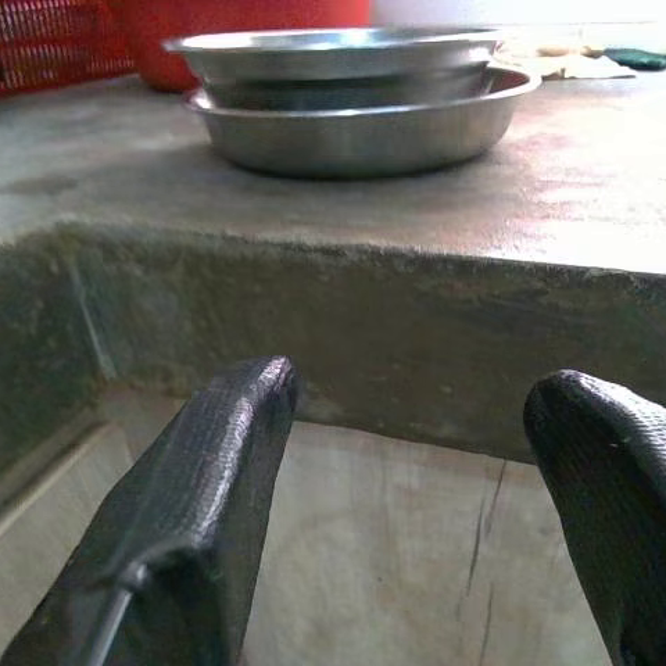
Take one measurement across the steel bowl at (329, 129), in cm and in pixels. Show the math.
Physical size ≈ 13.2 cm
Opposite edges: (211, 139), (511, 115)
Apparent size = √((511 - 211)² + (139 - 115)²) = 301 px
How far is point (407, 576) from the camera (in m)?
0.297
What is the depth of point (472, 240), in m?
0.178
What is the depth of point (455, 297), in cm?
17.3
